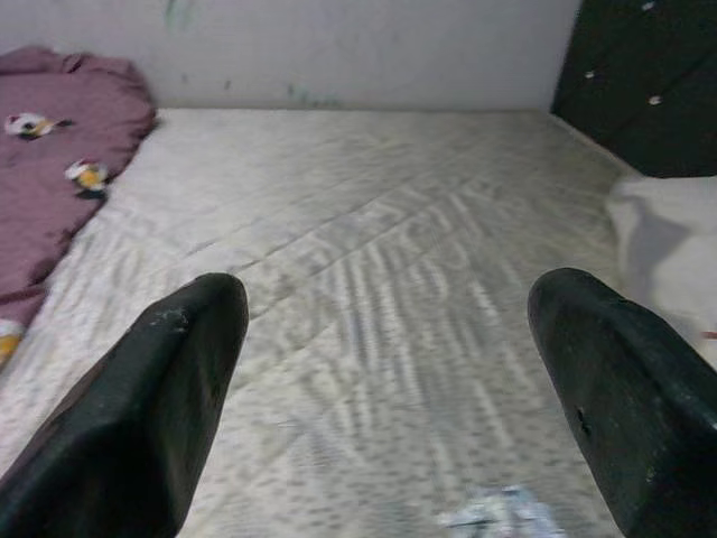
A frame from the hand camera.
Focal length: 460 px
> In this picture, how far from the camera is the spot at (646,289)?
0.622 metres
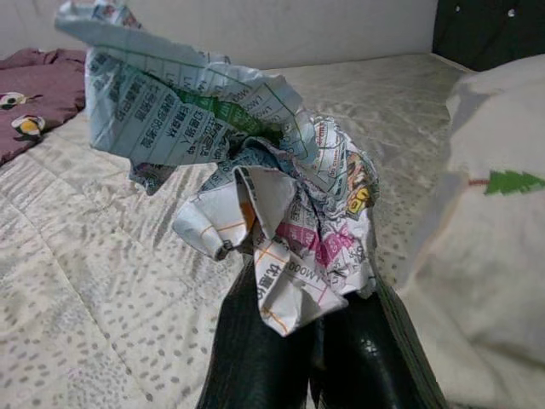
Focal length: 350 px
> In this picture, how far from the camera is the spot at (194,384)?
0.306 metres
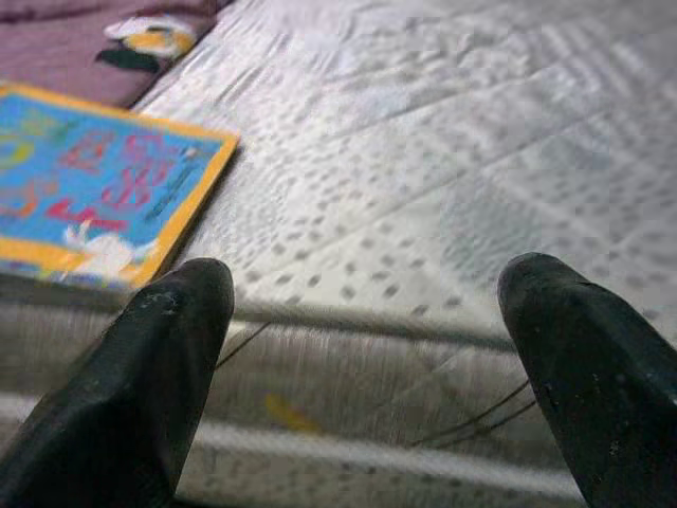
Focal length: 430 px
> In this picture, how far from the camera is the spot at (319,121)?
0.367 metres
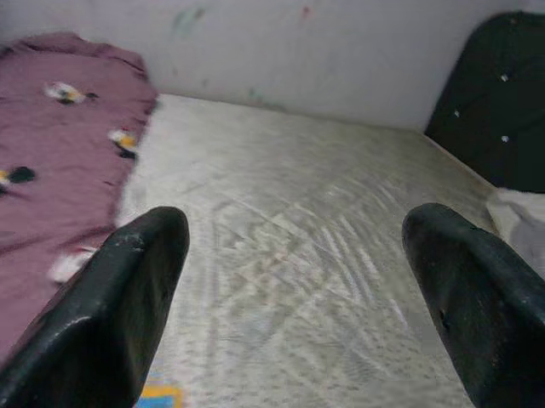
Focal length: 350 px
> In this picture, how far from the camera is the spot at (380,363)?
0.525 metres
